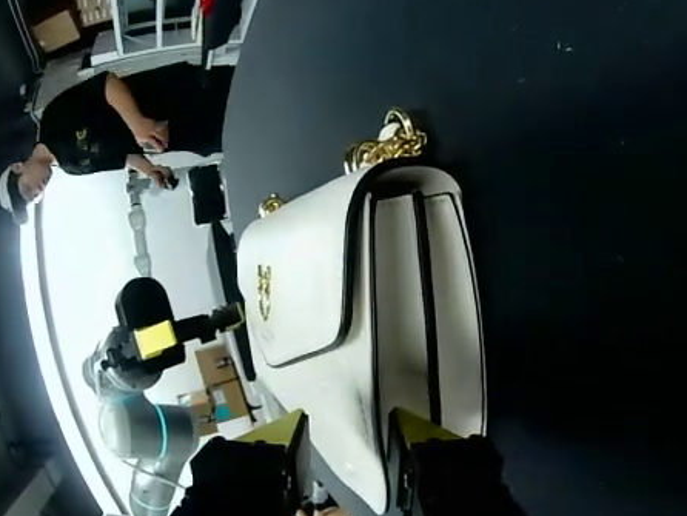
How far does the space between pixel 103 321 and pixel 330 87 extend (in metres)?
2.926

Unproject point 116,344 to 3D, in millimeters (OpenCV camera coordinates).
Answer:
(-290, 102, 331)

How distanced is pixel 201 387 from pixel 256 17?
2.657 meters

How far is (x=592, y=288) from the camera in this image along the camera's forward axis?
7.5 centimetres

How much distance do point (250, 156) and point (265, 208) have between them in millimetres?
207

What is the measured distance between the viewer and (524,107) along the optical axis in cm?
8.5

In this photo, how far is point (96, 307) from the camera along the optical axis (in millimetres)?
2188

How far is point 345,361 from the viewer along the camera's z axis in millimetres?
104

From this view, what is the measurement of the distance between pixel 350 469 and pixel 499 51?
0.553ft

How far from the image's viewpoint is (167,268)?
2528 millimetres

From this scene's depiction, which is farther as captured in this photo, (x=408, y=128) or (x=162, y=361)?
(x=162, y=361)

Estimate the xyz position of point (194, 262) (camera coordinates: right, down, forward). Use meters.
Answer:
(-1.294, 0.019, 2.642)

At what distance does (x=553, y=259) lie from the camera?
0.086 metres

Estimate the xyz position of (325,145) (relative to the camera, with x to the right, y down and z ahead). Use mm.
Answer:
(-12, -77, 215)

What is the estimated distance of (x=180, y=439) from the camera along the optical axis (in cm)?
41.6

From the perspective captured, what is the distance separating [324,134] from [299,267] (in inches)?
4.94

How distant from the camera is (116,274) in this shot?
7.561ft

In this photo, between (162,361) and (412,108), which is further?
(162,361)

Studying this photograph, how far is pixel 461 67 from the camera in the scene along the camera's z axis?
102mm

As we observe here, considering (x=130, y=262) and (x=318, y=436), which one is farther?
(x=130, y=262)

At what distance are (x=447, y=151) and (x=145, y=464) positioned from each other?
55.9 centimetres

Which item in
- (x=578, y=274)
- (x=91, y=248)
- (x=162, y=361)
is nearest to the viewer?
(x=578, y=274)

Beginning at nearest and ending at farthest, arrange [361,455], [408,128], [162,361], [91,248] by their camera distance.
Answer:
[361,455], [408,128], [162,361], [91,248]
